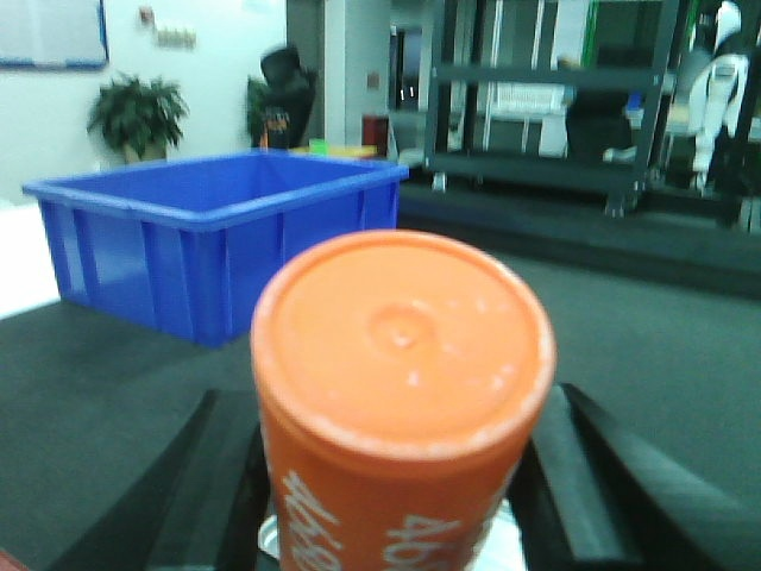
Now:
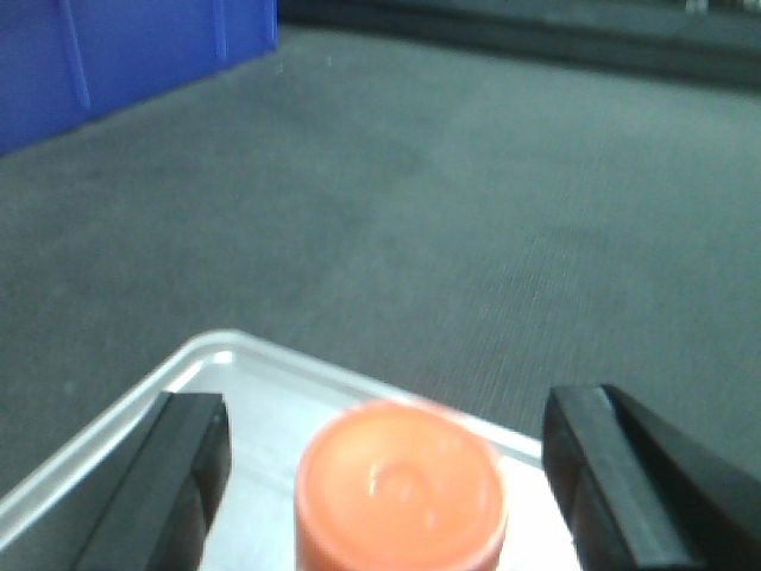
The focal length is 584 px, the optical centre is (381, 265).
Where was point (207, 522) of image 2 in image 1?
on the gripper
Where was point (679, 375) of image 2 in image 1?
hidden
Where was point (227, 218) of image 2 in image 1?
hidden
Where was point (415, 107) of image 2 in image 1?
hidden
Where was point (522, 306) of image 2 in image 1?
hidden
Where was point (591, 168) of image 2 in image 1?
[605, 361]
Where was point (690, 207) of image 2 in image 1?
[668, 393]
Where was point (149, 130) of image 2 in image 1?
hidden
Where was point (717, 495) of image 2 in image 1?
on the gripper
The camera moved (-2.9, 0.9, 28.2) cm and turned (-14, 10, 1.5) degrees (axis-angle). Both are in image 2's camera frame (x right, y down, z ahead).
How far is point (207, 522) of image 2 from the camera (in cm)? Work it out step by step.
Match in image 1: it moves with the camera, so can't triangulate
Estimated depth ≈ 9.2 cm
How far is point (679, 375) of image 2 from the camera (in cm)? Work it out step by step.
Match in image 1: hidden, so can't triangulate
Estimated depth ≈ 28.0 cm
